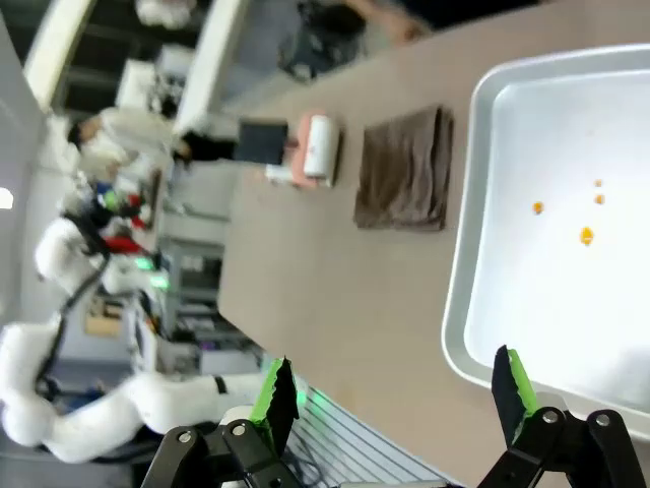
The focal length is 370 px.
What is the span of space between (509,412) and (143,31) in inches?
238.75

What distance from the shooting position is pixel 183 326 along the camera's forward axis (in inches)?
85.00

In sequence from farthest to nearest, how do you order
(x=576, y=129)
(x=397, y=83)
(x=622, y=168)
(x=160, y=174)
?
(x=160, y=174) → (x=397, y=83) → (x=576, y=129) → (x=622, y=168)

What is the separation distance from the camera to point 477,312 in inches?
14.82

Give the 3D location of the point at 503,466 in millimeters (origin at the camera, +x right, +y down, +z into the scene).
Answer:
(39, 45, 64)

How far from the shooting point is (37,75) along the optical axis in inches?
139.98

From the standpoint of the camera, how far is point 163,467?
7.4 centimetres

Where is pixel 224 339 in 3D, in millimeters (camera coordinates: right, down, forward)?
(-609, 538, 2286)

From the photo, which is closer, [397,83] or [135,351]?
[397,83]

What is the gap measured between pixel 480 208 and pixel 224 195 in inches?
130.25

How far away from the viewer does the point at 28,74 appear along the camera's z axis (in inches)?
136.07

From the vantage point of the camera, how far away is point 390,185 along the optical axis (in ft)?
1.637

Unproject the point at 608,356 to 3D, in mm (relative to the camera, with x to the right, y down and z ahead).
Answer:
(257, 90, 249)

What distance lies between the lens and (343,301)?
22.36 inches

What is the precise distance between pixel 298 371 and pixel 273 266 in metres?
0.228

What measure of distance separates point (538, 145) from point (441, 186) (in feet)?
0.438

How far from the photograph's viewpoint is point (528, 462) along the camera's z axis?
0.063 meters

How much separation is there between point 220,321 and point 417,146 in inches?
82.59

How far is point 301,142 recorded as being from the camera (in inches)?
24.13

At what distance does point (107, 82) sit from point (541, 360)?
232.22 inches

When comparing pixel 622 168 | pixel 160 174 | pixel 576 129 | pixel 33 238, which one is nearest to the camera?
pixel 622 168

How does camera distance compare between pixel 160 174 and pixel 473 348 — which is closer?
pixel 473 348
